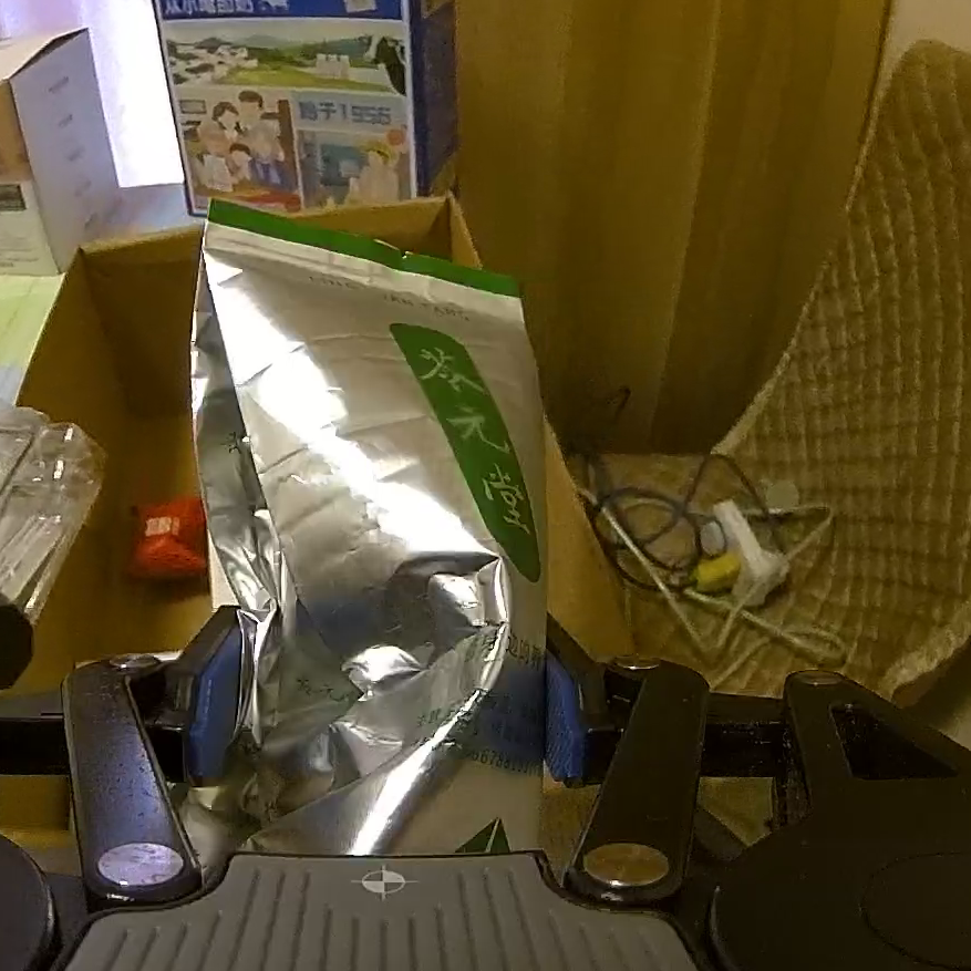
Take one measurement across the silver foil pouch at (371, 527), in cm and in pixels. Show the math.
Real span ≈ 5.2 cm
Endpoints: (209, 531), (543, 523)
Span in the image = √((543 - 209)² + (531 - 523)²) = 334 px
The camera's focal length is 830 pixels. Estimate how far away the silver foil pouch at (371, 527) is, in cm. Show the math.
Depth = focal length × real span / span in the image = 830 × 5.2 / 334 = 12.9 cm
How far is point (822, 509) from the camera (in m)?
0.763
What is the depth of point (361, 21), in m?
0.531
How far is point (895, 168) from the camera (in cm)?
61.6
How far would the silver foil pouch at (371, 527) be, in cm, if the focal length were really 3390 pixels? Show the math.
Depth = focal length × real span / span in the image = 3390 × 5.2 / 334 = 52.8 cm
